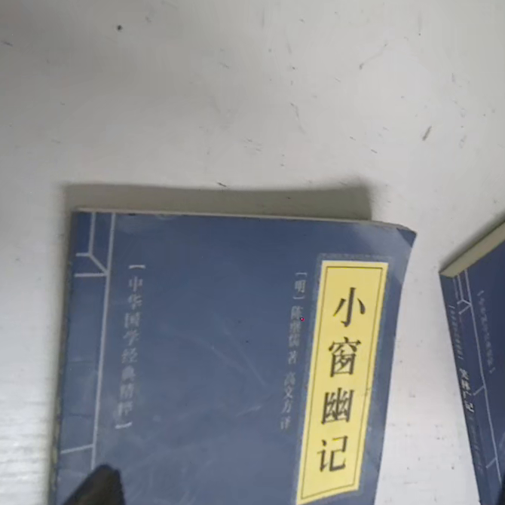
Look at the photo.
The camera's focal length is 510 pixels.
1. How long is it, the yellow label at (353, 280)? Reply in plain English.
I'd guess 3.6 in.
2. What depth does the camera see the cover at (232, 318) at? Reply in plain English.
6.9 in from the camera.
